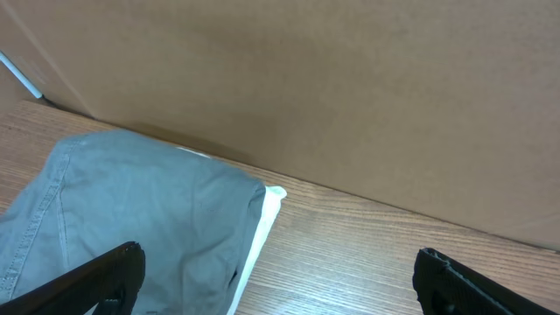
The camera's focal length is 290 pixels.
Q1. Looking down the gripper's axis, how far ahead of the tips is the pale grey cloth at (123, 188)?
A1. 19.3 cm

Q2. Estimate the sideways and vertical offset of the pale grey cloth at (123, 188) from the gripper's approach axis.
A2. left 17.3 cm; down 9.4 cm

